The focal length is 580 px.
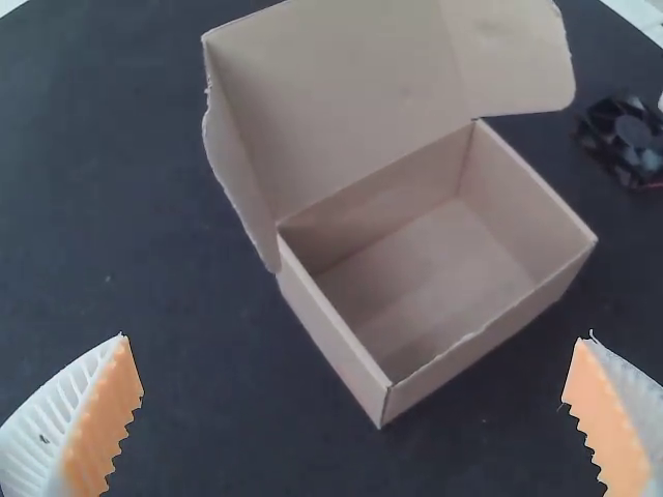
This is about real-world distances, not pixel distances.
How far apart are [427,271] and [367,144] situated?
11.9 cm

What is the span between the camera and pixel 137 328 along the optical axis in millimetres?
408

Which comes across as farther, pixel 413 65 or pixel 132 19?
pixel 132 19

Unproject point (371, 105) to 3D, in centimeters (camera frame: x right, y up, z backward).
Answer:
(0.9, 9.8, -35.5)

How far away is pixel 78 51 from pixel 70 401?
64.5cm

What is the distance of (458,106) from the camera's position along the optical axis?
1.281ft

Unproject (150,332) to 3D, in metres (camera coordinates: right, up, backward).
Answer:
(-0.157, -0.056, -0.407)

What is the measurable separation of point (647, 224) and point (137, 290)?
45.0 centimetres

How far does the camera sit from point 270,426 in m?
0.374

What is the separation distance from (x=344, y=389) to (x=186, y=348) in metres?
0.120

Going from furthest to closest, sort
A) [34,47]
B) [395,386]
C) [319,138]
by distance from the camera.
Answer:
[34,47] > [319,138] > [395,386]

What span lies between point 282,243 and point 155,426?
164mm

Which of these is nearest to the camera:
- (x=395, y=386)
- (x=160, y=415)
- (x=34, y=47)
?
(x=395, y=386)

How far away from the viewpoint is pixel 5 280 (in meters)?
0.426

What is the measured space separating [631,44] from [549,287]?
453mm

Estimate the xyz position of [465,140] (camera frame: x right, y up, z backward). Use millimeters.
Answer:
(81, 89, -414)

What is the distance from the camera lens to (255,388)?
38.8 cm

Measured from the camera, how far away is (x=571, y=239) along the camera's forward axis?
1.217 ft

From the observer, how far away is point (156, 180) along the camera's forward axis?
48.2 cm

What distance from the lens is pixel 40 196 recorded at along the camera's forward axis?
1.556 feet

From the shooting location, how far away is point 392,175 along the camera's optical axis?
1.289ft

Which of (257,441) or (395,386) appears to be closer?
(395,386)

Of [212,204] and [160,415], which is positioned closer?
[160,415]
